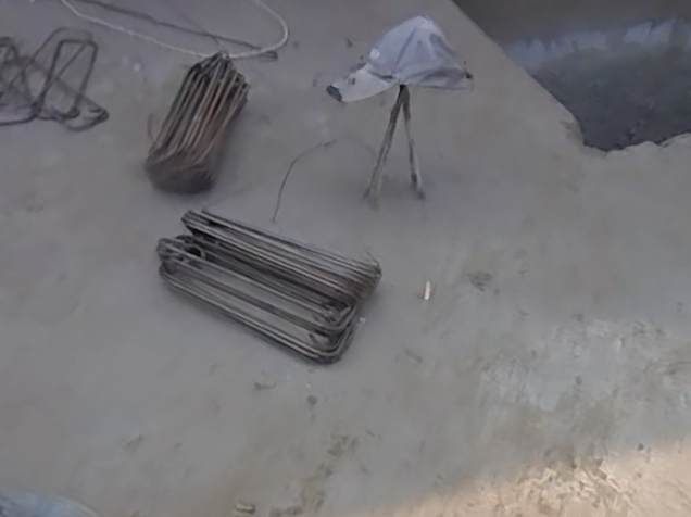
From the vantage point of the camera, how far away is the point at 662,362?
1.207 meters

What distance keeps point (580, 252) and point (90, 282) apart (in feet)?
3.364

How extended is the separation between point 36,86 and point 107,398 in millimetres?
1019

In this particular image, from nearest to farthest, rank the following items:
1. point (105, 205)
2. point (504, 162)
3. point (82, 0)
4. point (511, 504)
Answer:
point (511, 504) → point (105, 205) → point (504, 162) → point (82, 0)

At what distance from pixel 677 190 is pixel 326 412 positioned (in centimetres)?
100.1

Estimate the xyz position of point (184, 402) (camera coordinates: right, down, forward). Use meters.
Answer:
(-0.270, 0.241, 1.091)

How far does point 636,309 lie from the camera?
1.278 metres

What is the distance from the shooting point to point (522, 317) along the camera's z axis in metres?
1.262

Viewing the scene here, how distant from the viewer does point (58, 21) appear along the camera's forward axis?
1.974 meters

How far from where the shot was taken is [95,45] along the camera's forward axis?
6.356ft

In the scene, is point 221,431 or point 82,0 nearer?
point 221,431

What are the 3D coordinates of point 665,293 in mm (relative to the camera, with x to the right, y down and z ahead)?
(655, 72, 1333)

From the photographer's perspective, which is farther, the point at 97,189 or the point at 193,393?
the point at 97,189

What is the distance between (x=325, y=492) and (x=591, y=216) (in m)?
0.876

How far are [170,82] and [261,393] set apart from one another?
108.5 cm

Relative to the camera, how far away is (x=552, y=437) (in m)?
1.083

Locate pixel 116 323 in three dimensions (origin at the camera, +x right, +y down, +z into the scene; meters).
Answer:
(-0.423, 0.120, 1.205)

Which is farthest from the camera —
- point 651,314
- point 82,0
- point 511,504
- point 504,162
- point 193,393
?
point 82,0

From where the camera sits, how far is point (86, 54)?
190.7cm

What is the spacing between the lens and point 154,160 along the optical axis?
1399 millimetres

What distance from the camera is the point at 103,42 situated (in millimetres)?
1943

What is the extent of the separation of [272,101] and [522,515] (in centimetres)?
121.5

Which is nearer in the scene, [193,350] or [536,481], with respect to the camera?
[536,481]
